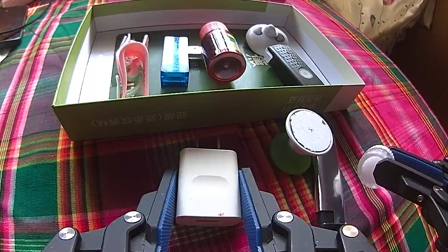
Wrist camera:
To tow the metal strip toward the nearer side edge of the picture, do you pull it right?
(A) no
(B) yes
Answer:
B
If I stand where the camera is, which way do I move my hand to go from the metal strip to the red bottle @ (223,51), right or left?
(A) left
(B) right
Answer:
A
If you packed items into a bag while scanning the picture left to right, would the white charger block @ (208,186) go in after the black remote?
(A) yes
(B) no
Answer:
B
Scanning this photo from bottom to top, which of the red bottle @ (223,51) or the metal strip do you reach last?
(A) the red bottle
(B) the metal strip
Answer:
A
Which object has less sideways clearance from the picture's left border, the white charger block @ (208,186) or the black remote?
(A) the black remote
(B) the white charger block
Answer:
B
